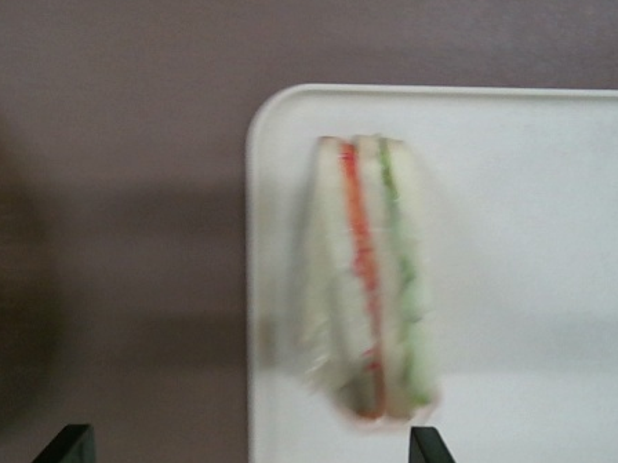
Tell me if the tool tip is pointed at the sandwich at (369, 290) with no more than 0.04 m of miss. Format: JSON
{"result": false}
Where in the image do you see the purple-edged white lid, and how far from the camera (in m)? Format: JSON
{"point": null, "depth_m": null}
